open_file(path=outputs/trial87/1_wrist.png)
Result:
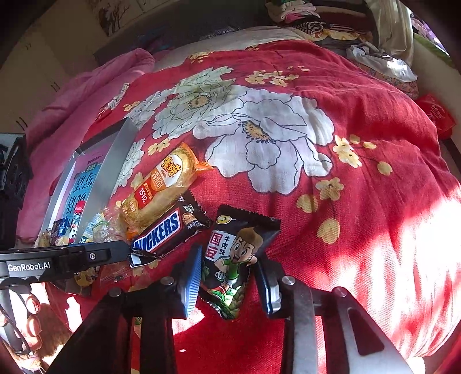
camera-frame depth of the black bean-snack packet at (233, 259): 9.7 cm
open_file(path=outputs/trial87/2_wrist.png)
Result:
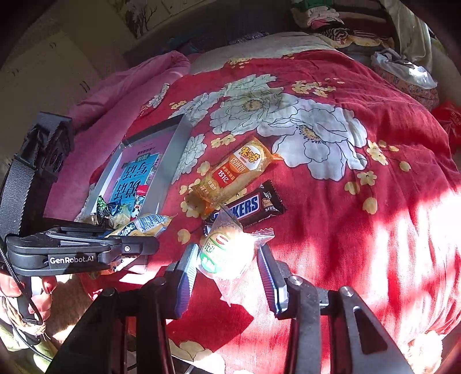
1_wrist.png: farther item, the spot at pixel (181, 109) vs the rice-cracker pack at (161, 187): the spot at pixel (181, 109)
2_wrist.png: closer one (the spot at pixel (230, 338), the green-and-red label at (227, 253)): the green-and-red label at (227, 253)
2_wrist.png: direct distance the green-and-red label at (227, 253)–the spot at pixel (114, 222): 20.6 cm
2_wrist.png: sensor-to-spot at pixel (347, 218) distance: 13.3 cm
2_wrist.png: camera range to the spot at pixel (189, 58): 131.8 cm
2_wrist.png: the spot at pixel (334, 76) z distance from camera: 25.9 cm
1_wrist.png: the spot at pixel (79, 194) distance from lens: 24.5 cm
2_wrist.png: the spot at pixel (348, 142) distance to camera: 16.8 cm
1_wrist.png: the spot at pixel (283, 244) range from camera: 11.3 cm
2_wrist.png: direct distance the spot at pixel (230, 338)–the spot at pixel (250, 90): 40.6 cm
